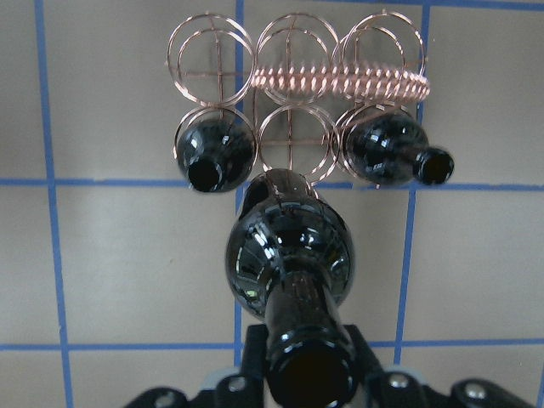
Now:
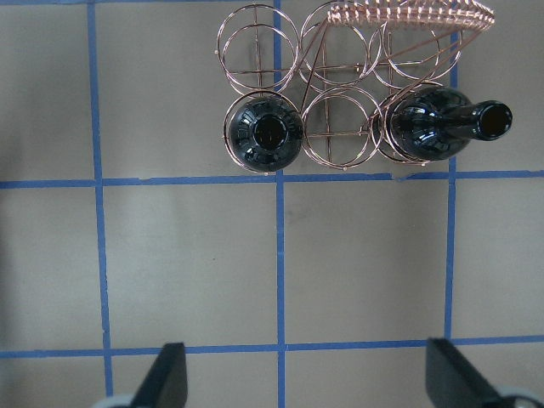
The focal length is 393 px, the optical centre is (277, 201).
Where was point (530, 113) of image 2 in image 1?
[495, 126]
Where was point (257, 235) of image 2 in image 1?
[216, 239]
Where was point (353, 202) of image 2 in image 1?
hidden
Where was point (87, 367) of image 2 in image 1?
[44, 362]
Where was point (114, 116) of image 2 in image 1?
[66, 113]
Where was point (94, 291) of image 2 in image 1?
[50, 290]
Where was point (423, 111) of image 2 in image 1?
[376, 139]
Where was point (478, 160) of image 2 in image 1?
hidden
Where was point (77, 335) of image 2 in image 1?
[34, 331]
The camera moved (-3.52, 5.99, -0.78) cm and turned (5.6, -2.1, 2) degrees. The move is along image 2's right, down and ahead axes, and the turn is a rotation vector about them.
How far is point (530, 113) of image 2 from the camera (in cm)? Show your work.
Match in image 1: (495, 126)
Lens distortion: small
Without the rotation = (495, 126) rotated by (-5.6, 2.1, -2) degrees = (509, 156)
Disparity in y = 156 - 113 = 43 px
Pixels from centre = 156 - 201 = -45 px
Depth = (focal length · move down - pixels from centre · move ahead) / disparity = (393 · 5.99 - (-45) · (-0.78)) / 43 = (2354.07 - 35.1) / 43 = 2318.97 / 43 = 53.9 cm
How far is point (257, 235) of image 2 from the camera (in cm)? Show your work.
Match in image 1: (216, 239)
Lens distortion: small
Without the rotation = (216, 239) rotated by (-5.6, 2.1, -2) degrees = (232, 280)
Disparity in y = 280 - 235 = 45 px
Pixels from centre = 280 - 201 = 79 px
Depth = (focal length · move down - pixels from centre · move ahead) / disparity = (393 · 5.99 - 79 · (-0.78)) / 45 = (2354.07 - (-61.62)) / 45 = 2415.69 / 45 = 53.7 cm
